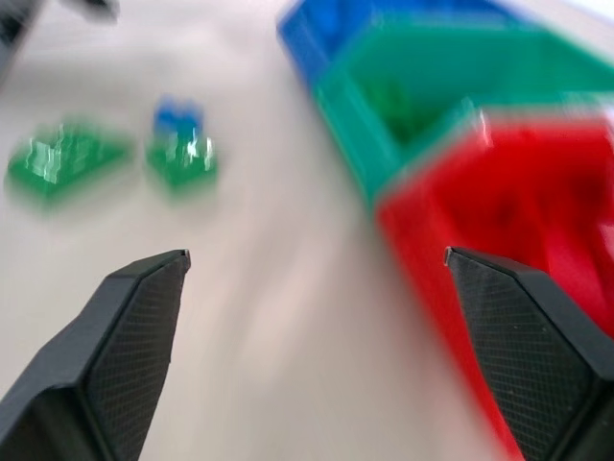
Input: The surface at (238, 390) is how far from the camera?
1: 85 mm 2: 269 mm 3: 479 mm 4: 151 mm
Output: 4
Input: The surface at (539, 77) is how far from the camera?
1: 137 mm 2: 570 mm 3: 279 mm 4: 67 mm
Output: 3
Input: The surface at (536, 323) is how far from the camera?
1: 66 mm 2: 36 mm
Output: 1
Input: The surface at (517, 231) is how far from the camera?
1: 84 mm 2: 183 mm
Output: 2
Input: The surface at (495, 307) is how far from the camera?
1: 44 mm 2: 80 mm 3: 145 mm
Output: 2
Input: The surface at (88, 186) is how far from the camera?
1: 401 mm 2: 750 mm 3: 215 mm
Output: 3
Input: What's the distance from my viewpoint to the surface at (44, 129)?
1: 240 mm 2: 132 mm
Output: 1
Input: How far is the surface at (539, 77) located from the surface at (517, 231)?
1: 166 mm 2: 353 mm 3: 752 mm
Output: 1
